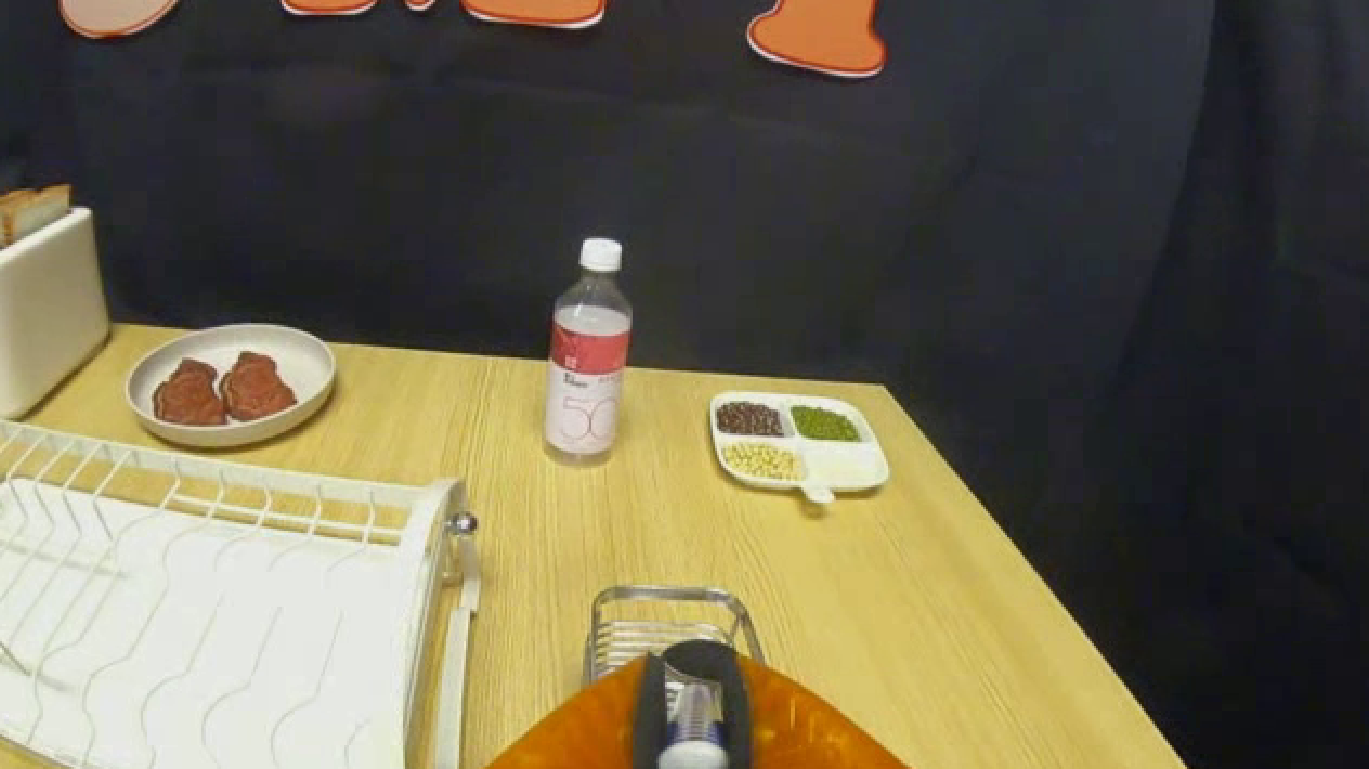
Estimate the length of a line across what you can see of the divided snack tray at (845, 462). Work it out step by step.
Real span ≈ 15.0 cm
Opposite edges: (714, 438), (883, 446)
Span in pixels = √((883 − 714)² + (446 − 438)²) = 169 px
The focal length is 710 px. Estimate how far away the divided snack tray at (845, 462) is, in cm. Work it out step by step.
Depth = focal length × real span ÷ span in pixels = 710 × 15.0 ÷ 169 = 63.0 cm
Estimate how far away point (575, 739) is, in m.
0.102
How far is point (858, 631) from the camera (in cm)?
40.5
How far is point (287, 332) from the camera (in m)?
0.600
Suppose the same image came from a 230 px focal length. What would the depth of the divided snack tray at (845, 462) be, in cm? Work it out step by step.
Depth = focal length × real span ÷ span in pixels = 230 × 15.0 ÷ 169 = 20.4 cm
